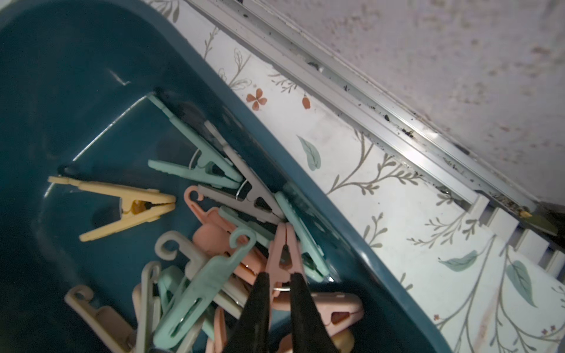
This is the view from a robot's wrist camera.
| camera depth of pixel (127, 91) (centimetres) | 12.6 |
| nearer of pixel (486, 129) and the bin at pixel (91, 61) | bin at pixel (91, 61) |
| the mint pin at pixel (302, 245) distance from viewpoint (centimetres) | 12.3 |
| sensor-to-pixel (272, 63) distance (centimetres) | 14.6 |
